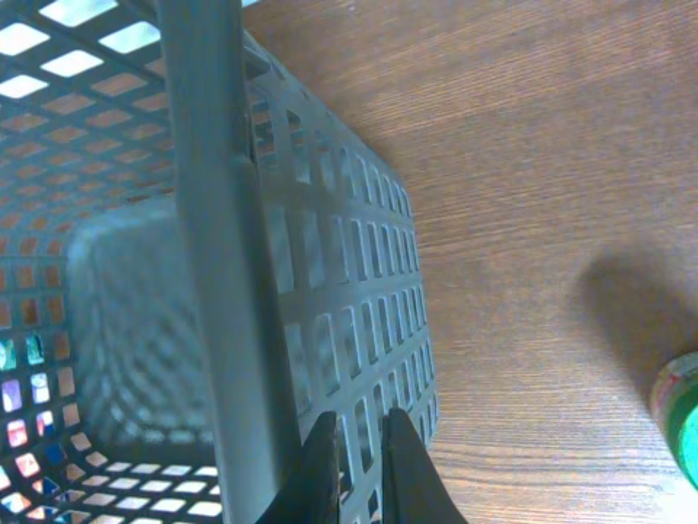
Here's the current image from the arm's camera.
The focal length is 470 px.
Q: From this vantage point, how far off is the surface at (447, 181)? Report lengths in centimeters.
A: 35.2 cm.
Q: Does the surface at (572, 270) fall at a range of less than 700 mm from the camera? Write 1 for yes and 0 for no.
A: 1
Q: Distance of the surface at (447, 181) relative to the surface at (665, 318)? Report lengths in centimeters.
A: 17.2 cm.
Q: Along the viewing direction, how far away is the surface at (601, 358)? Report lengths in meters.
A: 0.311 m.
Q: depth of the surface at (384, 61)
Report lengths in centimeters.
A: 37.0 cm.
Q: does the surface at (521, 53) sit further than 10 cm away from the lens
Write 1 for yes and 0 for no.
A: 1
